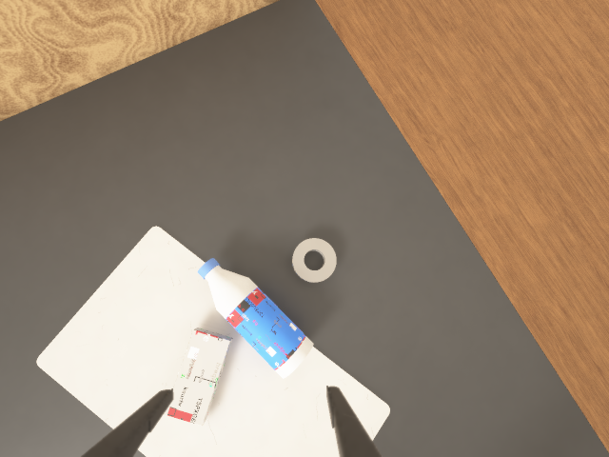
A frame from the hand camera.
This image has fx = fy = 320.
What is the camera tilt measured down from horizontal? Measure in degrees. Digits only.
79
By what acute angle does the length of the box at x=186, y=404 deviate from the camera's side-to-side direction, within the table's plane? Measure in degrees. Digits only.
73
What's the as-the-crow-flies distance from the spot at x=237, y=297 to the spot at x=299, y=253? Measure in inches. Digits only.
4
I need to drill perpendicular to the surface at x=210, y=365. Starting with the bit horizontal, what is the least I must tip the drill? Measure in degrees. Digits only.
90
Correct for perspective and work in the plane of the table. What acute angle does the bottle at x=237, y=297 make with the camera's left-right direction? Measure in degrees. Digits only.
44
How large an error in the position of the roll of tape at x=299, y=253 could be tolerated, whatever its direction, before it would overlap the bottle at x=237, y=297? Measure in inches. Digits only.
2
